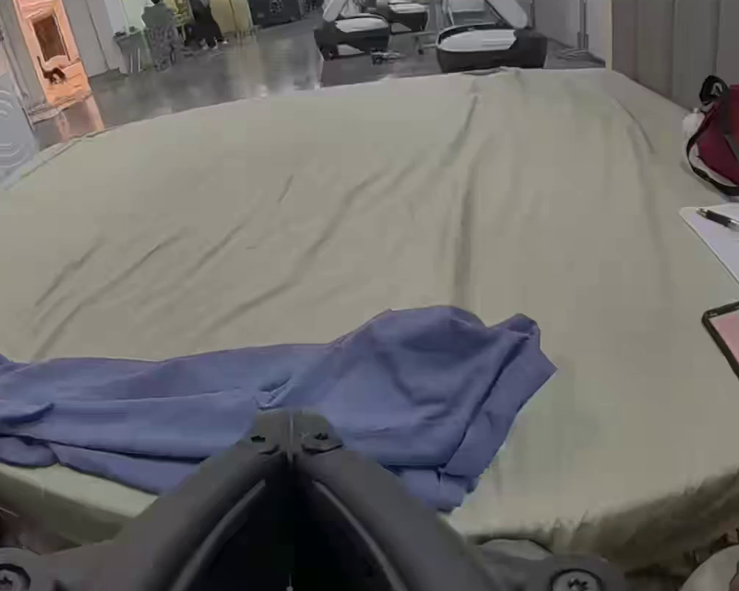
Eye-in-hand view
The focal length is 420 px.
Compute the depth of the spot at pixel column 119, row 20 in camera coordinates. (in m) around 4.959 metres
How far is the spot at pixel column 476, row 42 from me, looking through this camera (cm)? around 216.6 centimetres
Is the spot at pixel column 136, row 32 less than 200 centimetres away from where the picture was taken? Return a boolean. false
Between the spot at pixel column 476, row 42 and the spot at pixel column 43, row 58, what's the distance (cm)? around 746.4 centimetres
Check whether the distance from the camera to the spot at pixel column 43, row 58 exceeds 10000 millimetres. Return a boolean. false
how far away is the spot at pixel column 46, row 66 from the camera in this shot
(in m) around 5.027 metres
